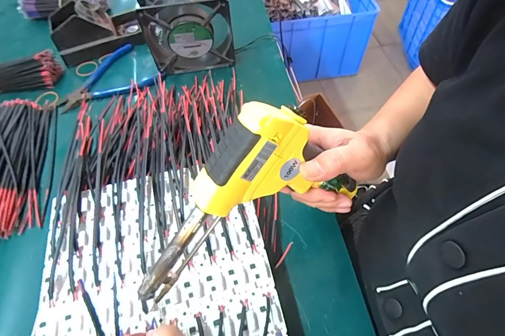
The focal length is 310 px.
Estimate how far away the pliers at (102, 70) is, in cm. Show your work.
Edge pixels: (58, 106), (160, 73)
Actual size across the line of sight ≈ 16.5 cm
Size in the image = √((160 − 58)² + (106 − 73)²) = 107 px
Distance from the camera = focal length × actual size / size in the image = 310 × 16.5 / 107 = 47.8 cm
